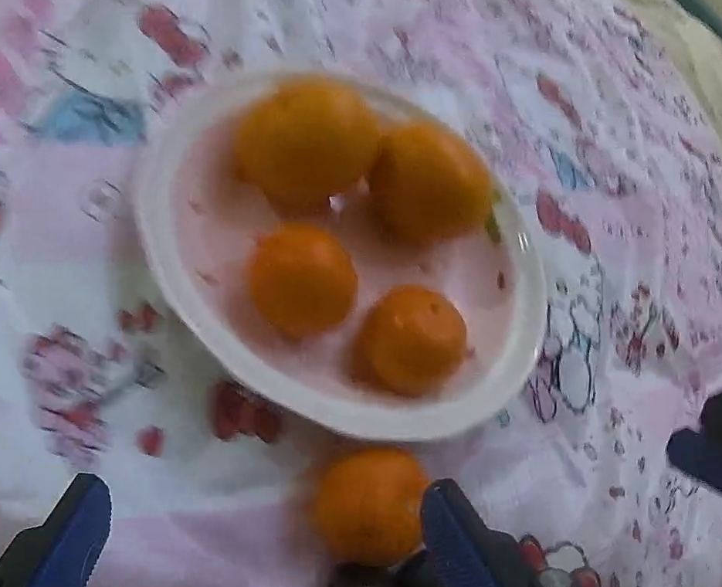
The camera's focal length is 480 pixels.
Operator: Which one is farther, camera-wise: the point at x=83, y=519 or the point at x=510, y=143?
Robot: point at x=510, y=143
Operator: Does the point at x=506, y=356 sit beyond the 5 inches mark from the camera?
Robot: yes
Operator: Does the point at x=530, y=310 or the point at x=221, y=483 sit farther from the camera?
Robot: point at x=530, y=310
